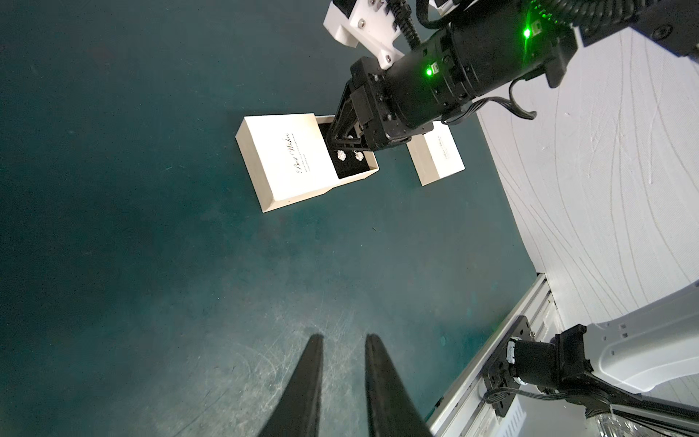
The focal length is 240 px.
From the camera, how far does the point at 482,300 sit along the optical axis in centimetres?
43.1

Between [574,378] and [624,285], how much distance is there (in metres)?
0.347

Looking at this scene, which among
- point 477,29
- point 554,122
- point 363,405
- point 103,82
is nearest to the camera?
point 477,29

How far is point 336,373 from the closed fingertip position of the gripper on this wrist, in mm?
179

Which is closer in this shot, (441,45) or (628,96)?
(441,45)

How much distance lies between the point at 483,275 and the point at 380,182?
10.72 inches

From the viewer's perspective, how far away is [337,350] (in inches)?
9.82

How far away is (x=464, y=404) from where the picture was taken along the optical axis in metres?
0.340

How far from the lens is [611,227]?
520mm

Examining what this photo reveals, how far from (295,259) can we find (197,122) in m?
0.150

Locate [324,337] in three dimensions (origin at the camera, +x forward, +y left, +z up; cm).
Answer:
(24.5, 2.2, -11.7)

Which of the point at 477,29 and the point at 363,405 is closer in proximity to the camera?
the point at 477,29

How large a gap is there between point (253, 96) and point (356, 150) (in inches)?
4.90

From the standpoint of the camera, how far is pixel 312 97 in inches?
12.29

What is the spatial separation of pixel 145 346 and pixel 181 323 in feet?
0.074

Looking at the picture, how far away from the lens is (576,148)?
539mm

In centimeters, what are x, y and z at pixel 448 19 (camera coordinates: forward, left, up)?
(16.3, -6.8, 12.0)

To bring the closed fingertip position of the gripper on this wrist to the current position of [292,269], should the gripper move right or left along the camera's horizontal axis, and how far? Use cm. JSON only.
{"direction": "left", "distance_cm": 5.3}

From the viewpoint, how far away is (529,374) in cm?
38.9

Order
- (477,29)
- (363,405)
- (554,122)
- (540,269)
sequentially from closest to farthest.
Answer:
(477,29) → (363,405) → (554,122) → (540,269)

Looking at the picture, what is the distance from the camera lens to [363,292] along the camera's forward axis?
0.286m

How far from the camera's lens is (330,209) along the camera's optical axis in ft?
0.944

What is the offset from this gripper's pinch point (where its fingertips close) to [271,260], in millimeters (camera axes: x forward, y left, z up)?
(138, 71, 7)

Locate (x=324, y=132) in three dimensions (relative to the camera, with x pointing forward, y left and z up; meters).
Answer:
(0.274, 0.024, 0.083)

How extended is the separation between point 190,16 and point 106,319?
0.862 ft

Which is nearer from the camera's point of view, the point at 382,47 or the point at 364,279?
the point at 382,47

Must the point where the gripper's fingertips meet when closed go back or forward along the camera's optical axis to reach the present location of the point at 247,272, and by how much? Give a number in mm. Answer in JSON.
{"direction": "forward", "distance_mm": 123}
